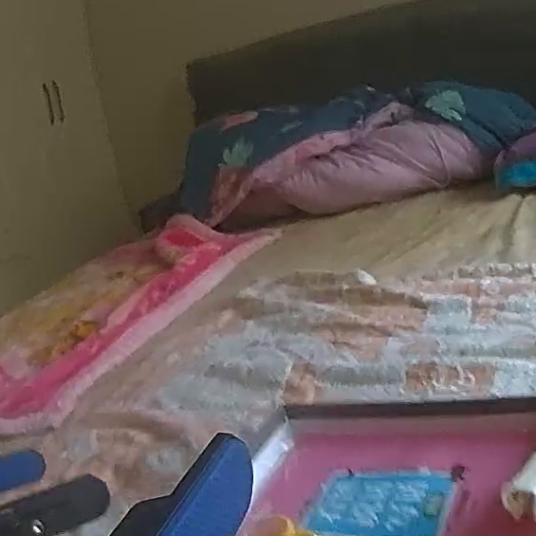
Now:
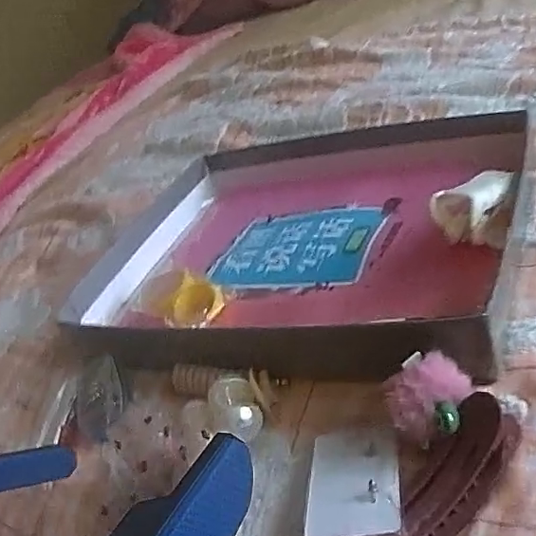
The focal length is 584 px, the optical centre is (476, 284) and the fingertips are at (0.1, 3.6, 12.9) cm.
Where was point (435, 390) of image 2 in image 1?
out of view
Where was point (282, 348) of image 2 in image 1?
out of view
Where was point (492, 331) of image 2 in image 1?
out of view
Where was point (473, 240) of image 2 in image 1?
[533, 519]
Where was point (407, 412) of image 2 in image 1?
out of view
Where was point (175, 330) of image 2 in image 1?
out of view
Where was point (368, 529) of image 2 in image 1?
out of view
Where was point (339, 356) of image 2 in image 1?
out of view
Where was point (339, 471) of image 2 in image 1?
out of view
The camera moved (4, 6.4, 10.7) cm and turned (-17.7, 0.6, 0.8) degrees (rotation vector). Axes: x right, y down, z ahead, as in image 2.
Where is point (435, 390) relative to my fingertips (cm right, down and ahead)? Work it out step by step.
Same point in image 1: out of view, so can't triangulate
Estimated depth ≈ 23.7 cm
Right of the camera = (x − centre x) × depth ÷ focal length = (435 − 476) × 23.7 ÷ 584 = -1.7 cm
Down from the camera = (y − centre y) × depth ÷ focal length = (390 − 284) × 23.7 ÷ 584 = 4.3 cm
From the fingertips = (right, down, depth) − fingertips = (-1.7, 4.3, 23.7) − (0.1, 3.6, 12.9) = (-1.8, 0.7, 10.8) cm
Is that point where the fingertips would close? no
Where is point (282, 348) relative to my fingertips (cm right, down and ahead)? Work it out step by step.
Same point in image 1: out of view, so can't triangulate
Estimated depth ≈ 28.0 cm
Right of the camera ≈ -9.7 cm
Down from the camera ≈ 3.2 cm
From the fingertips = (right, down, depth) − fingertips = (-9.7, 3.2, 28.0) − (0.1, 3.6, 12.9) = (-9.8, -0.4, 15.1) cm
Is that point where the fingertips would close? no
